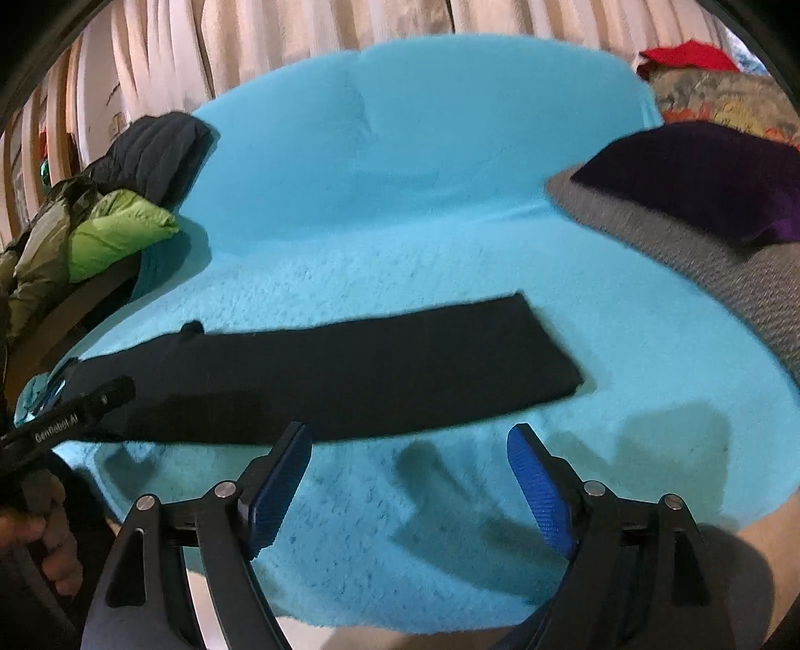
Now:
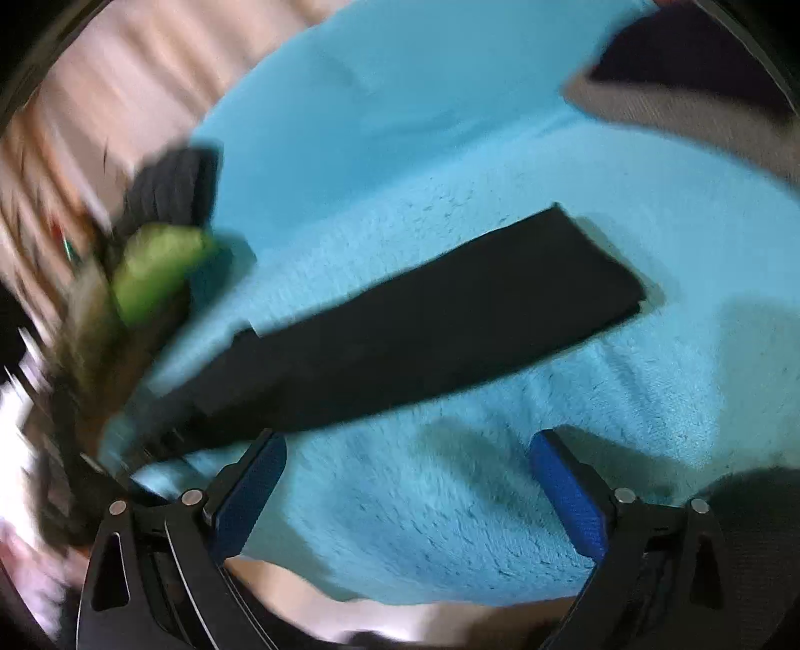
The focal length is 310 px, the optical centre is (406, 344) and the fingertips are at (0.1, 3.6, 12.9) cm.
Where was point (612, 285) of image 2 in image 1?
[556, 369]
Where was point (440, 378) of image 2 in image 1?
[400, 419]
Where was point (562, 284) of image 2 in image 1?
[516, 361]
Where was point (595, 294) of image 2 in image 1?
[542, 374]
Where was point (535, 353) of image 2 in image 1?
[484, 412]
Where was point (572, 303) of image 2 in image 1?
[522, 378]
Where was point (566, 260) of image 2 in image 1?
[523, 343]
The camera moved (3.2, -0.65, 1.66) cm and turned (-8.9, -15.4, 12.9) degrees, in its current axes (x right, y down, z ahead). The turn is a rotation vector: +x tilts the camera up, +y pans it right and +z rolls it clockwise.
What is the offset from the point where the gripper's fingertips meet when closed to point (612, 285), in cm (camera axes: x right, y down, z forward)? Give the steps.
In image 1: (556, 369)
Lens distortion: too large to triangulate
Estimated depth ~ 11.8 cm
Right of the camera ~ 9.5 cm
Down from the camera ~ -2.7 cm
Offset = (right, down, depth) - fingertips = (9.5, -2.7, 11.8) - (0.1, 3.6, 12.9) = (9.4, -6.3, -1.1) cm
Between the fingers? no
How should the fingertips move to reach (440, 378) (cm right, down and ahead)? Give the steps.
In image 1: (400, 419)
Lens distortion: small
Corrected for the turn = (400, 419) rotated by (8.9, 15.4, -12.9) degrees = (495, 361)
Parallax in x = 495 - 440 = 55 px
Pixels from centre = 495 - 406 = 89 px
Depth = (focal length * move right - pixels from centre * move ahead) / parallax = (310 * 3.2 - 89 * 1.66) / 55 = (992 - 147.74) / 55 = 844.26 / 55 = 15.4 cm
Right of the camera = (x - centre x) * depth / focal length = (440 - 406) * 15.4 / 310 = 1.7 cm
Down from the camera = (y - centre y) * depth / focal length = (378 - 344) * 15.4 / 310 = 1.7 cm
Offset = (right, down, depth) - fingertips = (1.7, 1.7, 15.4) - (0.1, 3.6, 12.9) = (1.6, -1.9, 2.5) cm
Between the fingers? no
